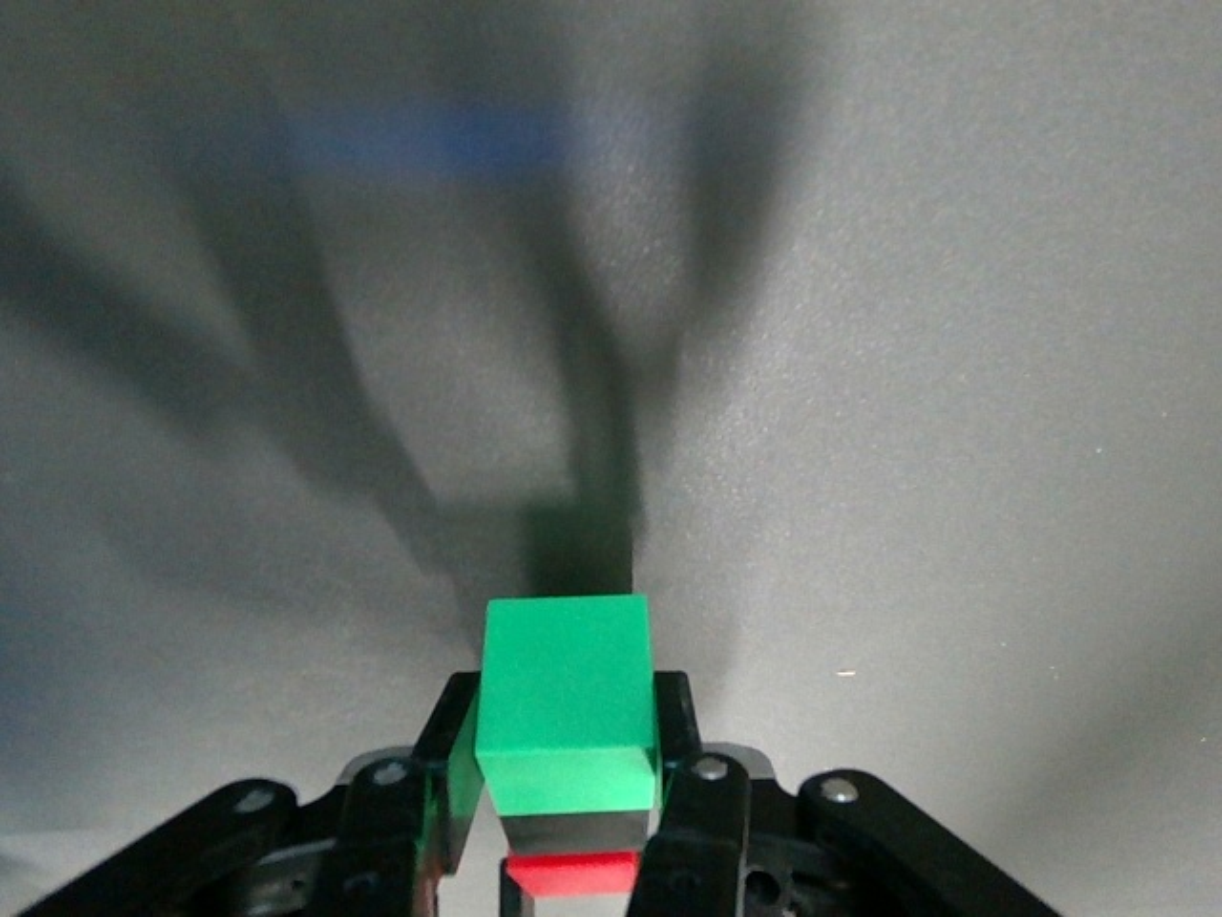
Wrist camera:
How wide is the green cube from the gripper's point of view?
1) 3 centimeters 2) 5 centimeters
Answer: 1) 3 centimeters
